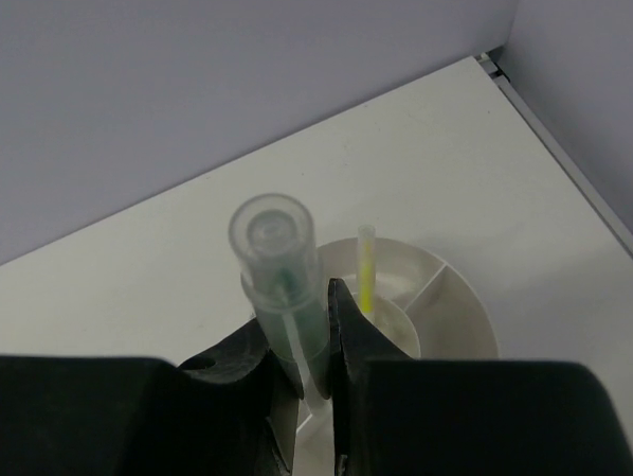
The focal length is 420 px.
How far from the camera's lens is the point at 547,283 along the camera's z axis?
31.9 centimetres

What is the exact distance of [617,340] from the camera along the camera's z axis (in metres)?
0.294

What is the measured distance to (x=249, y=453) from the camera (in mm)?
63

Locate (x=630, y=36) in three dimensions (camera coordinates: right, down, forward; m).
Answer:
(0.223, -0.143, 0.282)

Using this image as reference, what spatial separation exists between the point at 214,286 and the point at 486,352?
238mm

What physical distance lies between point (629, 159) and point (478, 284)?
163 mm

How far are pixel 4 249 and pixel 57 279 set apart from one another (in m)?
0.061

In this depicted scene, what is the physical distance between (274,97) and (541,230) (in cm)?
25.7

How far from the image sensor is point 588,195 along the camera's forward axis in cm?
35.4

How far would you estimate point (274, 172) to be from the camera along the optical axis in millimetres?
408

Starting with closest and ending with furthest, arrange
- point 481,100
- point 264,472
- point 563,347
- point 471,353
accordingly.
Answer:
point 264,472 < point 471,353 < point 563,347 < point 481,100

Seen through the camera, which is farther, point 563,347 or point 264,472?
point 563,347

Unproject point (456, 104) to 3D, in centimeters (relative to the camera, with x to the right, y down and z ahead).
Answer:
(13.7, -13.0, 39.7)

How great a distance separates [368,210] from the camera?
37.2 centimetres

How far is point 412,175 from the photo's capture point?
37.8 centimetres

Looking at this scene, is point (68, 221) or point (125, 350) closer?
point (125, 350)

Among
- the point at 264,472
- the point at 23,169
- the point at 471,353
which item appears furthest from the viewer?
the point at 23,169

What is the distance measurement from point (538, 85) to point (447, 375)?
17.73 inches

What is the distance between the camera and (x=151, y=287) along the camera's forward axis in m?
0.385

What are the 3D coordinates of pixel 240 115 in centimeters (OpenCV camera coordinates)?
(-6.8, -11.1, 37.8)

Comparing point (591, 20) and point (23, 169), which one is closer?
point (591, 20)

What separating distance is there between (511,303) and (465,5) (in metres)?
0.262

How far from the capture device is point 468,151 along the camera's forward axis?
0.376m
